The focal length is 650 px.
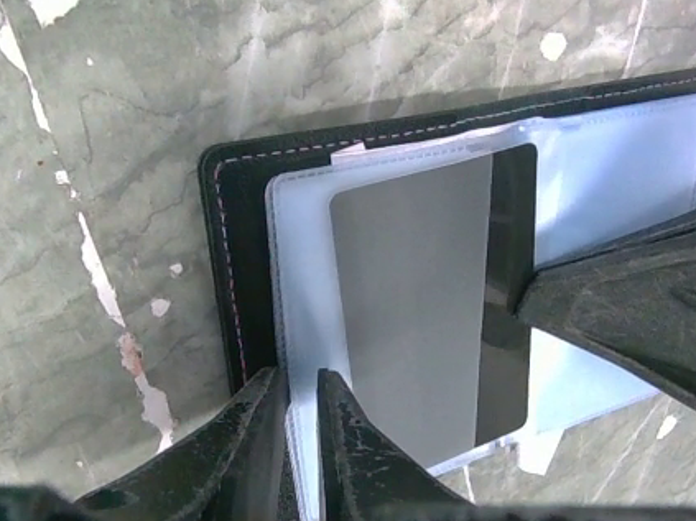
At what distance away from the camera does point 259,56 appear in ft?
0.42

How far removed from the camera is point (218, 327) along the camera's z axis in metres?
0.14

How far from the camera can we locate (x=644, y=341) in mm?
159

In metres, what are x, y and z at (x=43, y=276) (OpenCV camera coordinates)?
(-0.058, 0.003, 0.121)

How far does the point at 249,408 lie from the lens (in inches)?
4.48

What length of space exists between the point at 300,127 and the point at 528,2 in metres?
0.06

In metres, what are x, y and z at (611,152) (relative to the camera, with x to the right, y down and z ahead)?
(0.068, -0.028, 0.170)

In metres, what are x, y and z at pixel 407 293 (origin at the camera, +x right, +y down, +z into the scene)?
(0.014, 0.008, 0.153)

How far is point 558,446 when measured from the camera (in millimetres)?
217

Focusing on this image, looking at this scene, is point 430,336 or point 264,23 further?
point 430,336

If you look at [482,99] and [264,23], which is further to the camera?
[482,99]

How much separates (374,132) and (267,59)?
27 millimetres

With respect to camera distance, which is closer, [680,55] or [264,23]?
[264,23]

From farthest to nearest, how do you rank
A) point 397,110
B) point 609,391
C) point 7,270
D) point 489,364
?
1. point 609,391
2. point 489,364
3. point 397,110
4. point 7,270

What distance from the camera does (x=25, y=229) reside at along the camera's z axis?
11.7 centimetres

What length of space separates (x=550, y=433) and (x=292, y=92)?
0.14 meters

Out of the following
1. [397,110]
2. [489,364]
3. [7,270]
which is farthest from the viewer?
[489,364]

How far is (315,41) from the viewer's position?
0.436ft

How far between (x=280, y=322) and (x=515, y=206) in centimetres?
6.5

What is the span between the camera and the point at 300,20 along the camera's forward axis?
0.427ft

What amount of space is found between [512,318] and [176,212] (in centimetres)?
9.2

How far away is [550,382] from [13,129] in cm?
15.3

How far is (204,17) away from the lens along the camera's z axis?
0.398 feet
